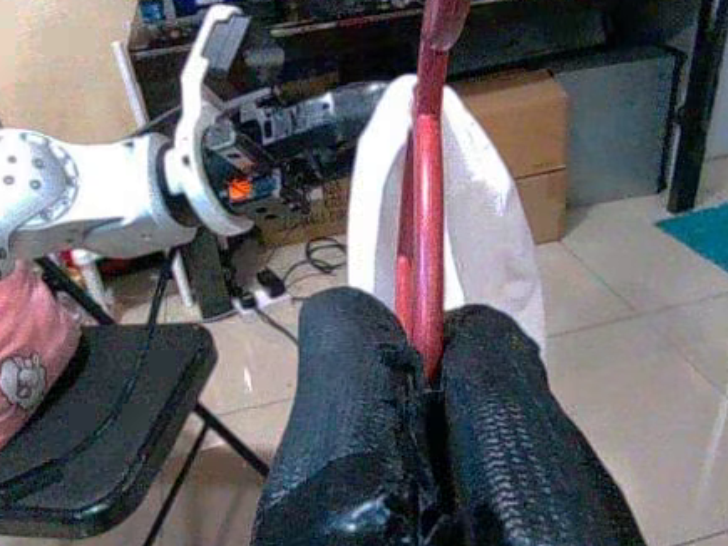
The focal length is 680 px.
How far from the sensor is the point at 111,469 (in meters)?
0.86

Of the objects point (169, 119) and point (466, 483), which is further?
point (169, 119)

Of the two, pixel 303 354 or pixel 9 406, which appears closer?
pixel 303 354

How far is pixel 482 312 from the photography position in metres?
0.09

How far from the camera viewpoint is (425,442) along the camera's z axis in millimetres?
70

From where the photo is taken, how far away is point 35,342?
3.033ft

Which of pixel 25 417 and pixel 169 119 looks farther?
pixel 25 417

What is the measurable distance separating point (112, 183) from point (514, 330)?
0.32 m

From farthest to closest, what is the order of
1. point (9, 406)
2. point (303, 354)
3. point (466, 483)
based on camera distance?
point (9, 406) > point (303, 354) > point (466, 483)

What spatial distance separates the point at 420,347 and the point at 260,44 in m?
0.30

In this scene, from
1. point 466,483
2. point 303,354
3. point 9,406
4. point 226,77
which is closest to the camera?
point 466,483

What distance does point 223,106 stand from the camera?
0.35 m

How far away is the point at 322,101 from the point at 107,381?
30.79 inches

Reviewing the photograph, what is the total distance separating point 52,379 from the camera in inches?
37.32

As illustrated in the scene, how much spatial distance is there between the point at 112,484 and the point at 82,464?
0.06m

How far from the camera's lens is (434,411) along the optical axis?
0.08 m

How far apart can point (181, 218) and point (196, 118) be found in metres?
0.06

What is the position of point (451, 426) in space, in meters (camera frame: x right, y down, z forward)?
(0.009, 0.017, 0.073)

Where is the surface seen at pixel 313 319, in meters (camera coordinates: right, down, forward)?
(-0.007, 0.006, 0.093)

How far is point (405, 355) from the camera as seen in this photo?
78 millimetres

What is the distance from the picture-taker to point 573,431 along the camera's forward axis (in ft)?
0.24

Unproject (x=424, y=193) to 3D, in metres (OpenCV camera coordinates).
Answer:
(0.008, -0.011, 0.094)

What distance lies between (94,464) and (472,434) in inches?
35.70
